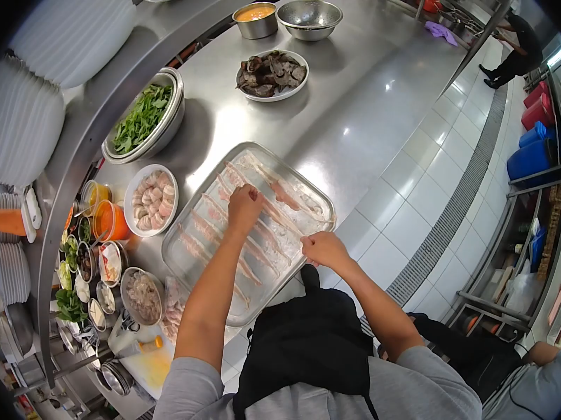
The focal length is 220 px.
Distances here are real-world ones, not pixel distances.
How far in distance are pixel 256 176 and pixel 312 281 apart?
86.6 centimetres

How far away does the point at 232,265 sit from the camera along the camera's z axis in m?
0.407

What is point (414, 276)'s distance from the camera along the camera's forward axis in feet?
4.200

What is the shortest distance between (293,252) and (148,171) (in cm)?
53.8

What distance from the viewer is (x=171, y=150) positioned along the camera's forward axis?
660 mm

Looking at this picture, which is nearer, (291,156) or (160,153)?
(291,156)

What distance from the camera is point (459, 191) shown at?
125.5 centimetres

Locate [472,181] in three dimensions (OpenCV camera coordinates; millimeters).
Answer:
(1546, -267, 1215)

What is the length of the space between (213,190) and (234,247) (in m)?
0.247

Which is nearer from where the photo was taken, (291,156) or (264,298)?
(264,298)

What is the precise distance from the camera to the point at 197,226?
0.593m

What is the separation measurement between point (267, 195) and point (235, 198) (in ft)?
0.363

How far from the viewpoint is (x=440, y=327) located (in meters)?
0.984

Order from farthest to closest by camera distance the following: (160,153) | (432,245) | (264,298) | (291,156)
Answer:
(432,245) → (160,153) → (291,156) → (264,298)

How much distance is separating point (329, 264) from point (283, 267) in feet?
0.540

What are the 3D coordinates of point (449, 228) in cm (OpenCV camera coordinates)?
(127.9, 11.7, 126.1)

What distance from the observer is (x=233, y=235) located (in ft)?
1.446

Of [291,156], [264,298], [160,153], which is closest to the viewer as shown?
[264,298]

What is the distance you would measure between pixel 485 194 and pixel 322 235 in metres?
1.729

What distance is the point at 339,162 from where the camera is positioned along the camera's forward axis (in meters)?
0.592

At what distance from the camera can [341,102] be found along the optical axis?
0.602 m

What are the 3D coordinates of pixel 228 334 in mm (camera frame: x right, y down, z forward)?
(-157, 363, 542)

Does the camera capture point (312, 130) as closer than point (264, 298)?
No
